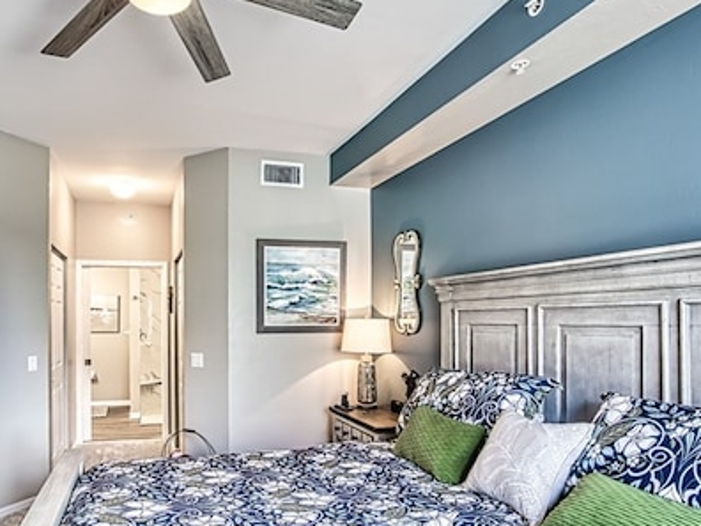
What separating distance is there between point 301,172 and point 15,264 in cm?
231

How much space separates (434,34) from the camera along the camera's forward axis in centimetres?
286

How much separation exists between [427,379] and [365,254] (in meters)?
1.89

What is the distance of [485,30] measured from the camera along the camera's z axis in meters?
2.72

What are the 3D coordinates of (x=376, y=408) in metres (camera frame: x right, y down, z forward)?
(0.19, 1.10, 4.55)

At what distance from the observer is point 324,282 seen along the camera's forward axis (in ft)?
16.0

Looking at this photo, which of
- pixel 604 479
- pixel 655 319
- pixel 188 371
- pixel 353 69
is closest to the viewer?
pixel 604 479

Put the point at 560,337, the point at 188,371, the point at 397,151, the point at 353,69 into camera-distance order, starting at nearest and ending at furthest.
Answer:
1. the point at 560,337
2. the point at 353,69
3. the point at 397,151
4. the point at 188,371

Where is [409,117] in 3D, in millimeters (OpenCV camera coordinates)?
(334, -836, 3490)

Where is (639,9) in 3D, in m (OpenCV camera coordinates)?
(1.01, -0.89, 2.18)

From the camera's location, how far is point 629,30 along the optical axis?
2.34m

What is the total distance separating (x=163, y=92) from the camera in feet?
11.4

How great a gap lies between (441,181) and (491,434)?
199cm

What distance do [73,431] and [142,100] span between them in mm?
4356

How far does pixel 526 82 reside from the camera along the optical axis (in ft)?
9.25

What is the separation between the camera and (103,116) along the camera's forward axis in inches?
152

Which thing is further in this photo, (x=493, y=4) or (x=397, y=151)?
(x=397, y=151)

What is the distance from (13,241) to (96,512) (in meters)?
3.00

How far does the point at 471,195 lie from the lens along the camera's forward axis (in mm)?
3650

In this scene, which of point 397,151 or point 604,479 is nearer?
point 604,479

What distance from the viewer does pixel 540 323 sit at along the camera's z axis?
284cm

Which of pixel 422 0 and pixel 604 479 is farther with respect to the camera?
pixel 422 0

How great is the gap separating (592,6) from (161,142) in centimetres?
324
